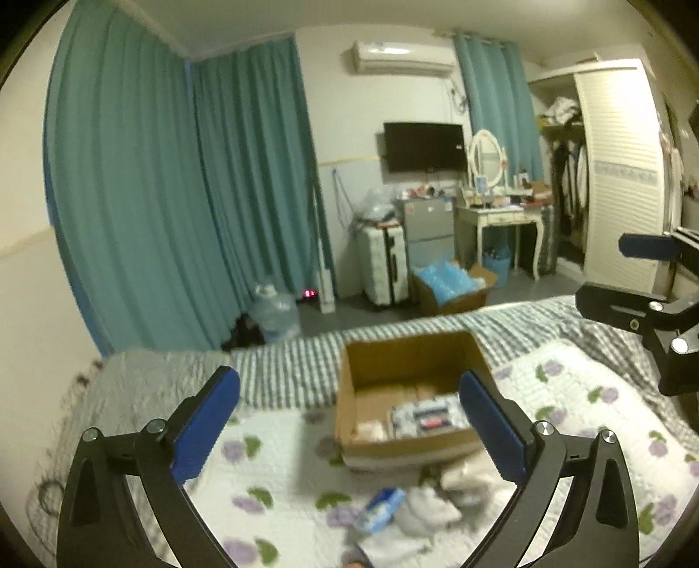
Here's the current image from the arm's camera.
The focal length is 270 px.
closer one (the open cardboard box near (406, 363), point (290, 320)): open cardboard box near (406, 363)
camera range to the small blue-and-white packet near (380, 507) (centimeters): 25.5
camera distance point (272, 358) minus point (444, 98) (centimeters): -120.1
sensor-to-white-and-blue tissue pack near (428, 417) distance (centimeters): 33.9
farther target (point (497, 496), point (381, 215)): point (381, 215)
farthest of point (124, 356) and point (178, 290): point (178, 290)
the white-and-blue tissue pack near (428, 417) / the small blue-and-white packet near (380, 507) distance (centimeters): 14.4
